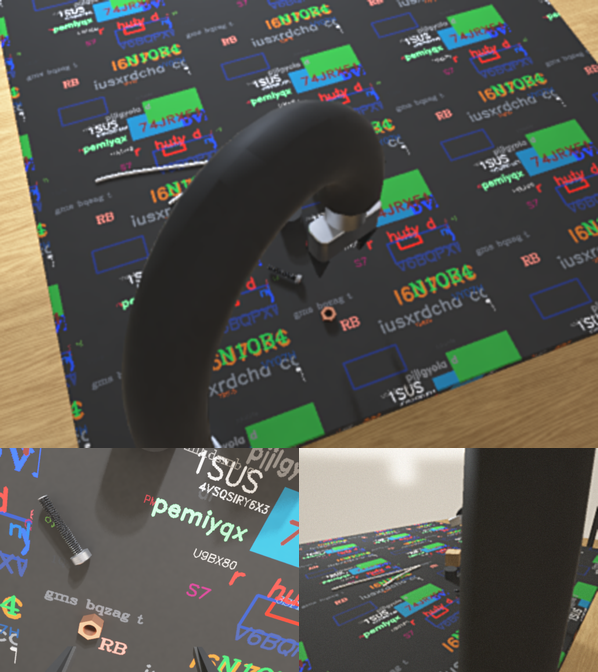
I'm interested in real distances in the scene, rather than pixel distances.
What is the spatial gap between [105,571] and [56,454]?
92 millimetres

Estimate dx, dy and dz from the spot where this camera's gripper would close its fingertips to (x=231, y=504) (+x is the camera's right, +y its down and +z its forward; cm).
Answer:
(6.7, -9.3, 3.0)

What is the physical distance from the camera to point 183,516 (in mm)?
157

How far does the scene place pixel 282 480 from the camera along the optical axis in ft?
0.48

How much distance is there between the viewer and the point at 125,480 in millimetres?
149

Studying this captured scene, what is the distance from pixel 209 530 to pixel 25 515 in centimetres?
14.0

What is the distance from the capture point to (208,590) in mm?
181

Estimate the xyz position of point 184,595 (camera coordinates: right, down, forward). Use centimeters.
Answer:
(3.0, 3.1, 18.3)

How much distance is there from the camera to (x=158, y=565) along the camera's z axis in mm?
173

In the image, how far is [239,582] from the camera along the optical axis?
0.18m

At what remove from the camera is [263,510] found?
15.4 cm

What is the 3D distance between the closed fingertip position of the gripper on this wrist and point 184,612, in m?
0.08

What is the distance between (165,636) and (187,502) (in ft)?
0.41

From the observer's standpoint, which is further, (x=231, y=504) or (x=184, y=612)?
(x=184, y=612)

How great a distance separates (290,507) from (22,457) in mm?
192

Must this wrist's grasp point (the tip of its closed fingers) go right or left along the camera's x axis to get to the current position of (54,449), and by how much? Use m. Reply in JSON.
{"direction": "left", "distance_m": 0.056}

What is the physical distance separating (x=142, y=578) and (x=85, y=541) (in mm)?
55

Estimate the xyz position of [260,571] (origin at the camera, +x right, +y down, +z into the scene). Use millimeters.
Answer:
(91, 9, 173)

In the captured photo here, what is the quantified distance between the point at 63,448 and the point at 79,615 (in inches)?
5.41

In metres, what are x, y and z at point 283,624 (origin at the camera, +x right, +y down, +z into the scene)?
(0.122, 0.059, 0.192)

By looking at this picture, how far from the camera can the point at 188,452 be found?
0.14 m

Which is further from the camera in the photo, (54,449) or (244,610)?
(244,610)

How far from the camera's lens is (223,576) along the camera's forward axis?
17.5 cm
